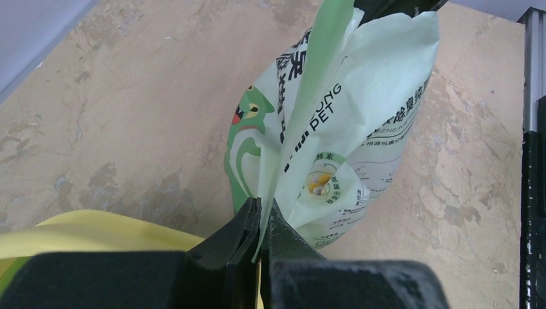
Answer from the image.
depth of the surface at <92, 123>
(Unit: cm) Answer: Approx. 37.0 centimetres
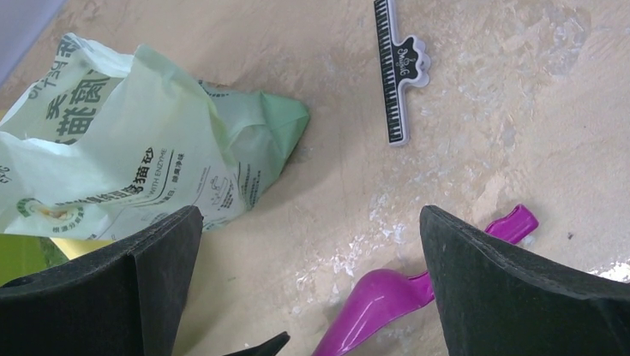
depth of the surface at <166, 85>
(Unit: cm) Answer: Approx. 22.4 centimetres
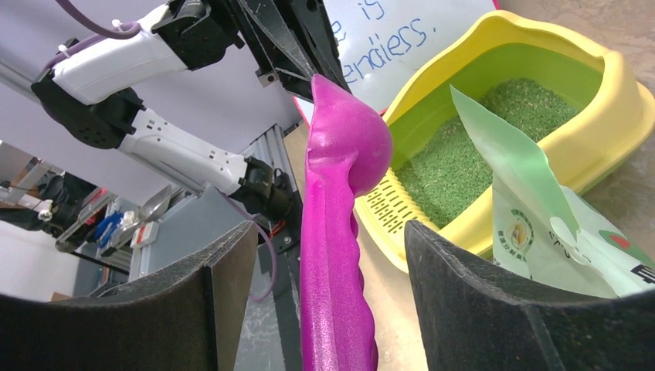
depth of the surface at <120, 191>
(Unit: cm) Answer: Approx. 101.3 centimetres
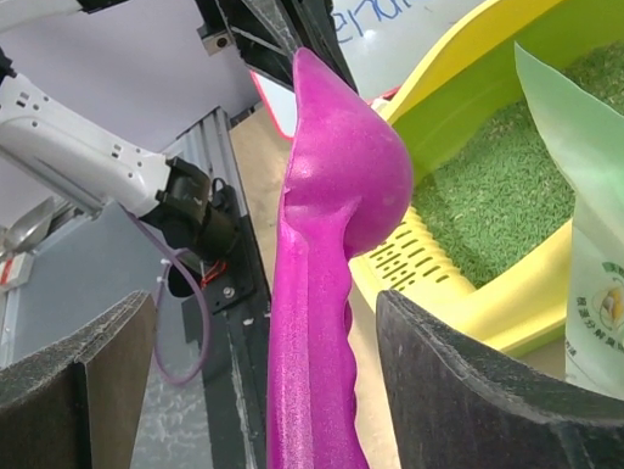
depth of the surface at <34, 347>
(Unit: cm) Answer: Approx. 84.7 centimetres
